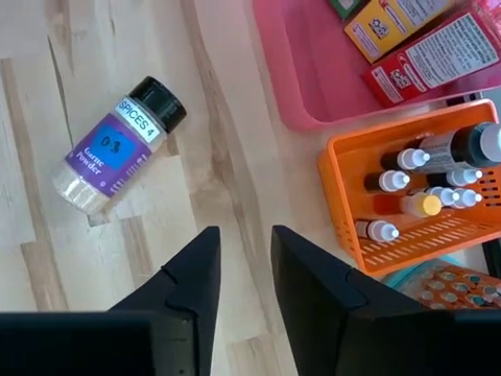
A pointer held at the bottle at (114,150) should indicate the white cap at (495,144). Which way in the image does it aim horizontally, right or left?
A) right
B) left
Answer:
A)
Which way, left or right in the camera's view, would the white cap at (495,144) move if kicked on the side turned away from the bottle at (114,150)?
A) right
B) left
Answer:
B)
